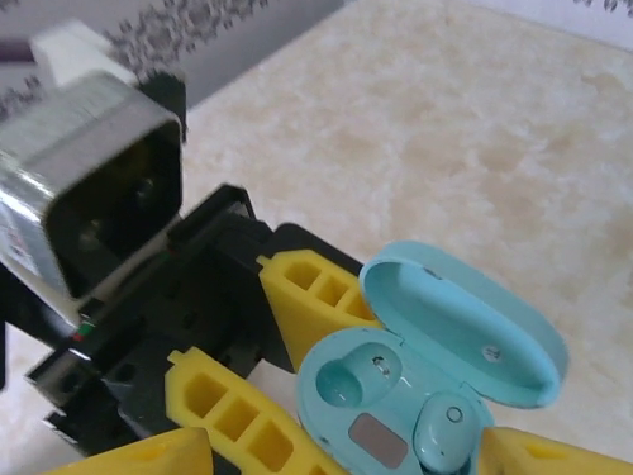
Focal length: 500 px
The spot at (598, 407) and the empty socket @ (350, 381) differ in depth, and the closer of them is the empty socket @ (350, 381).
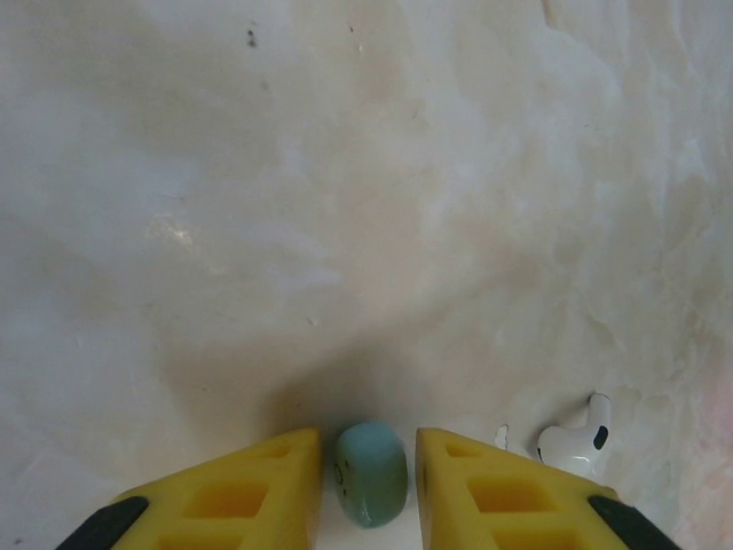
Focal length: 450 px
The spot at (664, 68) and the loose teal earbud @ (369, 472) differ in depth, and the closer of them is the loose teal earbud @ (369, 472).
